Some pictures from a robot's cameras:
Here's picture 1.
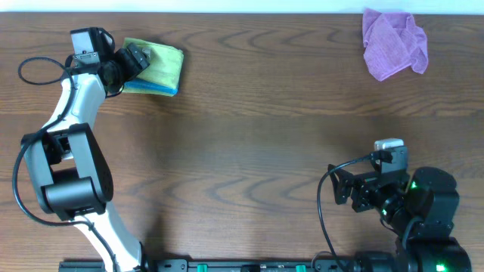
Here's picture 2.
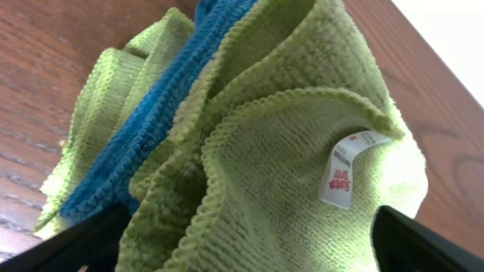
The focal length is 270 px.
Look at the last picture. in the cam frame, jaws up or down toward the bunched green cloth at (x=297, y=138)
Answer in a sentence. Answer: Go up.
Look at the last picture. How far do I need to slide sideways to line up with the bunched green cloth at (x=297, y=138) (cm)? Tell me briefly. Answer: 1.8 centimetres right, more or less.
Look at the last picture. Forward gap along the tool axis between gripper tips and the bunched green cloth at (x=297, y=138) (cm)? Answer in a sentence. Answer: I'd say 1.2 centimetres.
